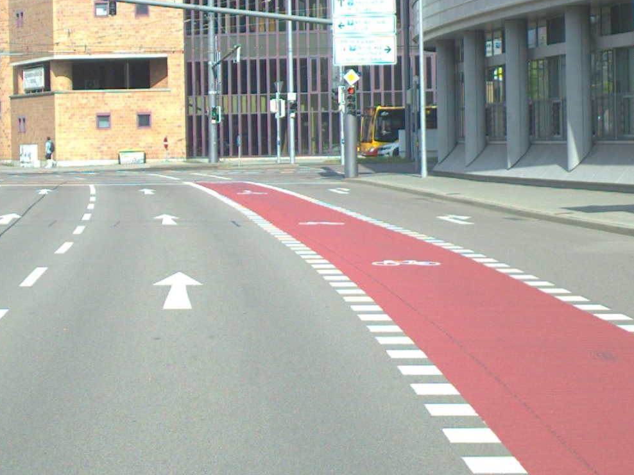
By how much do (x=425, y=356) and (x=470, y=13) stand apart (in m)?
49.4

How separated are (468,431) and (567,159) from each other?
44.0 metres

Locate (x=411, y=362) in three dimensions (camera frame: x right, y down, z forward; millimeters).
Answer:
(617, 810, 14392)

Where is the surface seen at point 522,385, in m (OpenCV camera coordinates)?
(1.21, 0.87, 13.06)

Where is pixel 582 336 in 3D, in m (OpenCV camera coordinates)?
(1.94, 0.72, 16.16)

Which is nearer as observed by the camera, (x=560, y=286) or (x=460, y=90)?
(x=560, y=286)

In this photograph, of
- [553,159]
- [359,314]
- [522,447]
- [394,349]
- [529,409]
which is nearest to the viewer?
[522,447]

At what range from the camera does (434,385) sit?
13170 millimetres

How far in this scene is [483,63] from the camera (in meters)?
64.2

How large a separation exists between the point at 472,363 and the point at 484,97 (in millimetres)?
50326

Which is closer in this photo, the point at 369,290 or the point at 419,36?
the point at 369,290

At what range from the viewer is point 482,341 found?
51.5ft

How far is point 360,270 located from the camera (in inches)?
915

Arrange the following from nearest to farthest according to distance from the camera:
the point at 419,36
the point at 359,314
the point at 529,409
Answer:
1. the point at 529,409
2. the point at 359,314
3. the point at 419,36

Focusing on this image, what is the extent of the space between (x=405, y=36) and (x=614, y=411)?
6531 cm

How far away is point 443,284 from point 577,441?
34.5 feet

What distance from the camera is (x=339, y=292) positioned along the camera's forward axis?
66.6 feet

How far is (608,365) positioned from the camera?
1428cm

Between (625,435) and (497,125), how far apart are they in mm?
53345

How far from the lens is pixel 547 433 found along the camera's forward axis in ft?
36.7

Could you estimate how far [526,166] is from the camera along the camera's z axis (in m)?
58.4

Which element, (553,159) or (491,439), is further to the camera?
(553,159)

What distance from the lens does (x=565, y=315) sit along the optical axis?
59.1ft
